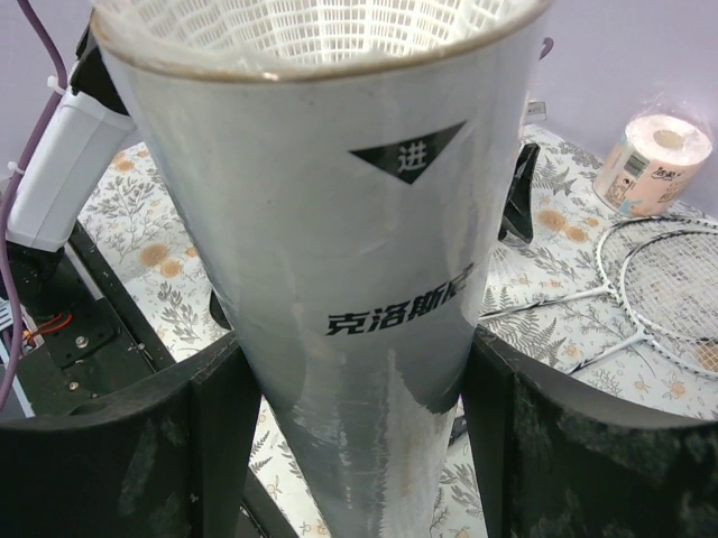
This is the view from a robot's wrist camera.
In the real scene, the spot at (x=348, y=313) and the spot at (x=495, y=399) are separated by 2.0 inches, point to point.
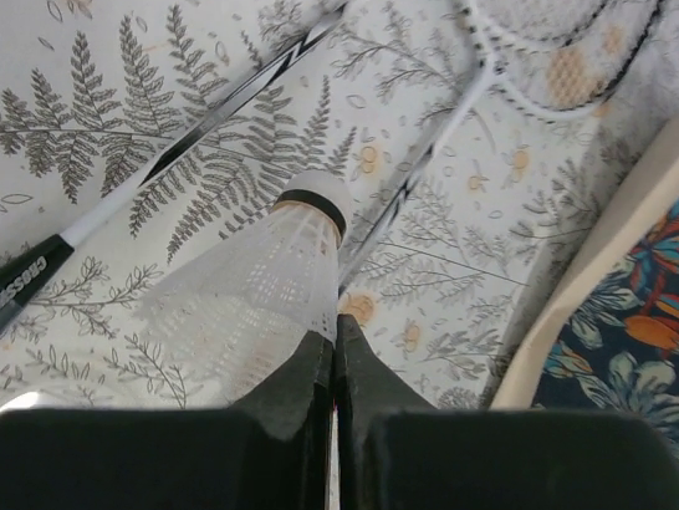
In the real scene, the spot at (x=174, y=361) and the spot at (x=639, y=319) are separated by 11.1 inches, point to point.
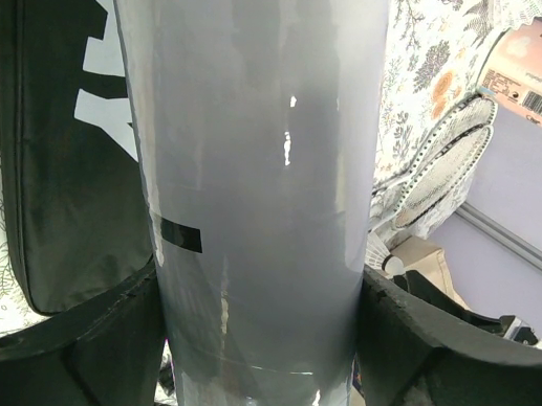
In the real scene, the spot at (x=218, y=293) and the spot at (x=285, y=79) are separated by 2.0 inches, point to point.
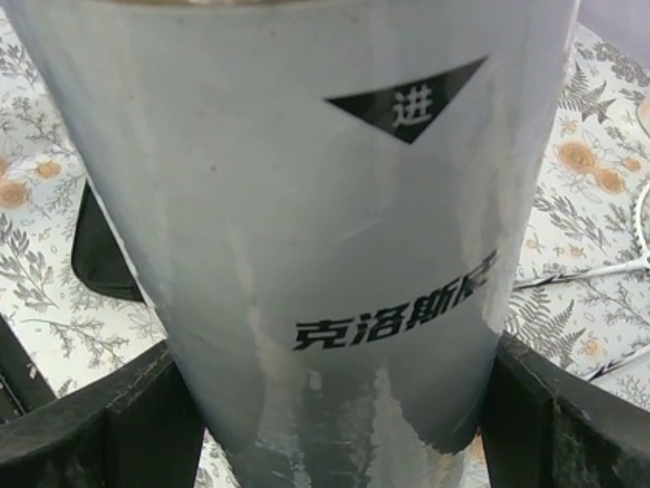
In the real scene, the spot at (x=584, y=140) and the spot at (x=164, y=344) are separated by 23.8 inches, point to point.
